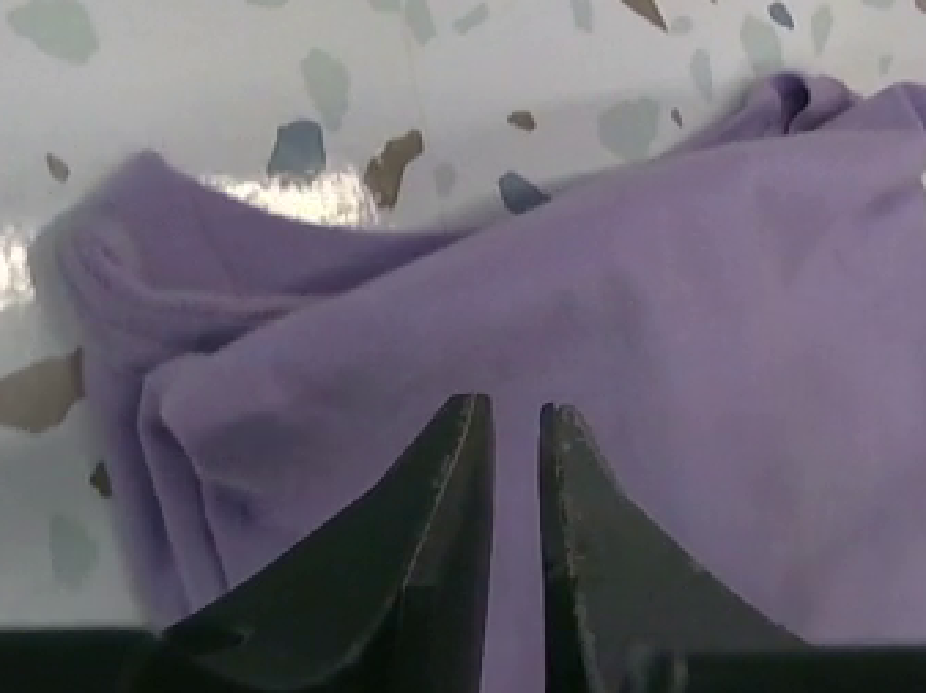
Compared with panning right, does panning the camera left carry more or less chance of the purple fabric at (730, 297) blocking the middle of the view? less
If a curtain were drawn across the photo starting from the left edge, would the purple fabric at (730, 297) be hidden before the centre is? no
